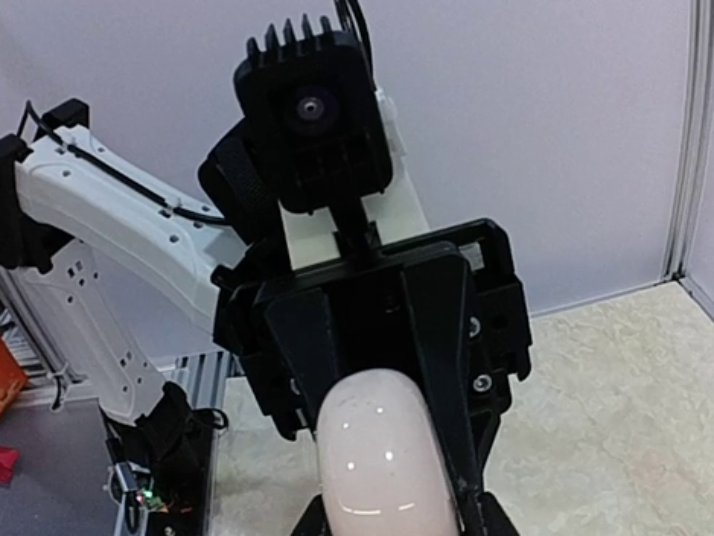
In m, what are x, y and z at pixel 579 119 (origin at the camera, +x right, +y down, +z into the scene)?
(0.286, -0.192, 0.610)

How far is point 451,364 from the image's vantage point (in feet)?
0.411

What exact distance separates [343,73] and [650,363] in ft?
2.070

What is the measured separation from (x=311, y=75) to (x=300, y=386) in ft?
0.264

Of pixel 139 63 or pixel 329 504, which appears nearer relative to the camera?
pixel 329 504

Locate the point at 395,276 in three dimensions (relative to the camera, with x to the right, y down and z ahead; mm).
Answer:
(12, 3, 161)

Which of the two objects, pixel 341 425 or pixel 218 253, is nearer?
pixel 341 425

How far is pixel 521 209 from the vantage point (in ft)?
2.214

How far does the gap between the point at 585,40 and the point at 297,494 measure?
0.637 meters

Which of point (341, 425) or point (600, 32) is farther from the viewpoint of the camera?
point (600, 32)

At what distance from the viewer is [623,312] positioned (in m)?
0.682

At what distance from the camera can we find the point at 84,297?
408 mm

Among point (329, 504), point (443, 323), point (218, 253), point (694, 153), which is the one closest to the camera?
point (329, 504)

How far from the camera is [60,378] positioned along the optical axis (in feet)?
2.438

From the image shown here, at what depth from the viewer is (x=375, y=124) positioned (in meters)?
0.139

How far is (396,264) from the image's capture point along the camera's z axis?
0.525 ft

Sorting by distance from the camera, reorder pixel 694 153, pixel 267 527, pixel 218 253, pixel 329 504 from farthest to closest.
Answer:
1. pixel 694 153
2. pixel 267 527
3. pixel 218 253
4. pixel 329 504

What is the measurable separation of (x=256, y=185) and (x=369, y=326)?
0.338 ft

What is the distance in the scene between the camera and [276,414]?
190mm

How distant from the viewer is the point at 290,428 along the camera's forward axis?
7.66 inches

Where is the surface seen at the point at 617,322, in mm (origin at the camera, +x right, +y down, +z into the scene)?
(366, 79, 669)

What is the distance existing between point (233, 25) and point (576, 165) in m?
0.469

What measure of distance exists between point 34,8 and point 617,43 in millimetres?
712
